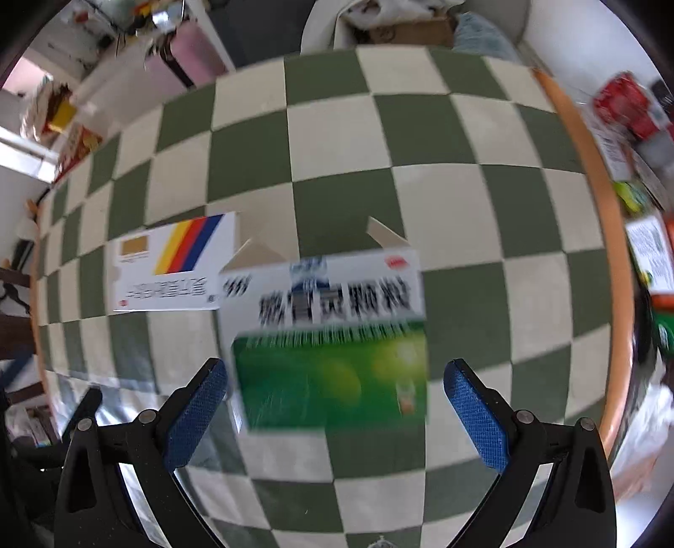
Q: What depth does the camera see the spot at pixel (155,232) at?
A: 18.9 cm.
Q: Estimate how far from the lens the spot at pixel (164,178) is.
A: 19.2 cm.
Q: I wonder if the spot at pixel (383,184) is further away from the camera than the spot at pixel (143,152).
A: No.
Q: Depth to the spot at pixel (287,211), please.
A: 17.8 cm.
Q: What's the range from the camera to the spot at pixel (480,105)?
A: 16.7 cm.
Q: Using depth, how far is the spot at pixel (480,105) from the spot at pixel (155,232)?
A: 31.6 cm.
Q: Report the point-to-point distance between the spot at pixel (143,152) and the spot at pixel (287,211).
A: 20.0 cm.
